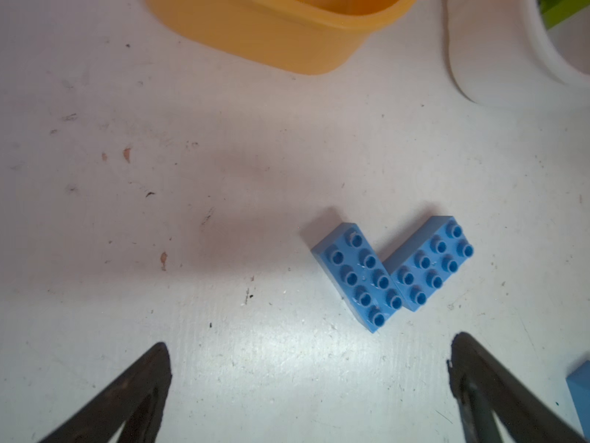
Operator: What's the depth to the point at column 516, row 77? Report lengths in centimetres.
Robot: 15.9 cm.
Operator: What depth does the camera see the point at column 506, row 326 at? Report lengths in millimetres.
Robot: 219 mm.
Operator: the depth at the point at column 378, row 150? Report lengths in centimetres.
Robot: 18.6 cm.
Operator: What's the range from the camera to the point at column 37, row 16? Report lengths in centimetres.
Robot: 13.5 cm.
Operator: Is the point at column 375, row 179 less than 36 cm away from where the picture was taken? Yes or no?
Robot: Yes.
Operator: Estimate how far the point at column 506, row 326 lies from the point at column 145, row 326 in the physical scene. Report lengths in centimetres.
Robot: 28.3 cm.
